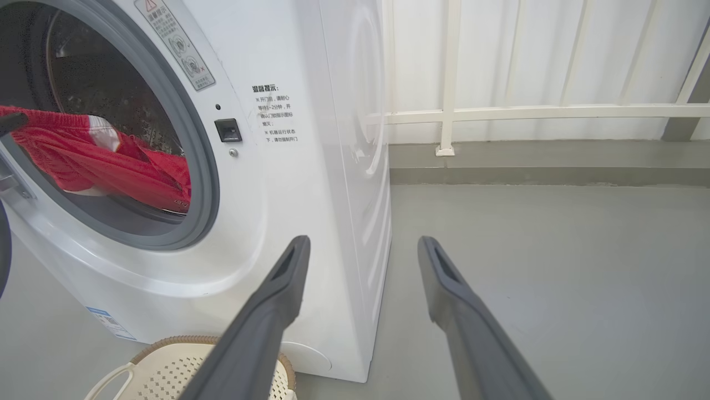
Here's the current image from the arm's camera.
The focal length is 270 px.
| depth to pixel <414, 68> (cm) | 87.2 |
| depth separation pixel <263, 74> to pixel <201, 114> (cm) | 5.0 |
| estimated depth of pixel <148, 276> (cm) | 42.1 |
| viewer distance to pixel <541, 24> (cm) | 77.1 |
